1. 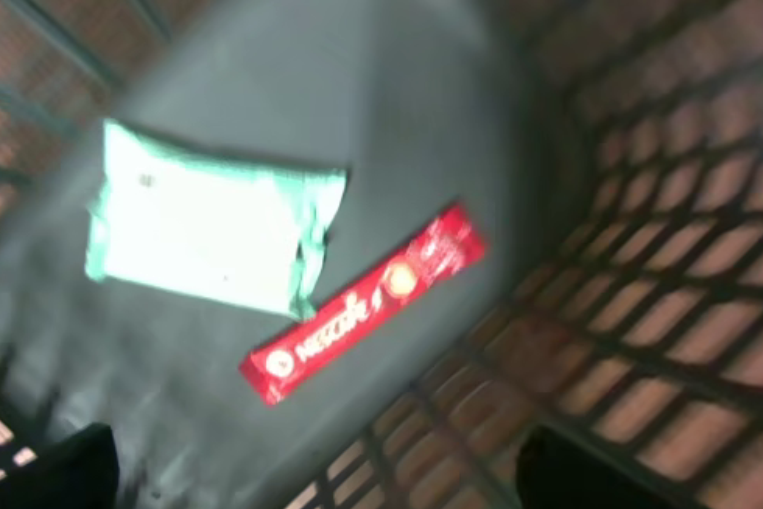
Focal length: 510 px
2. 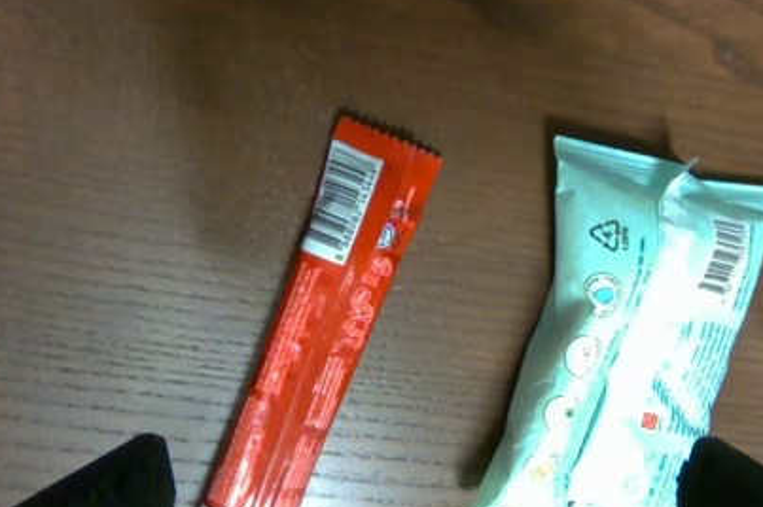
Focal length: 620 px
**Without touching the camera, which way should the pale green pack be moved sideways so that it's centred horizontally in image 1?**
right

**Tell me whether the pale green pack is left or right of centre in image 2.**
right

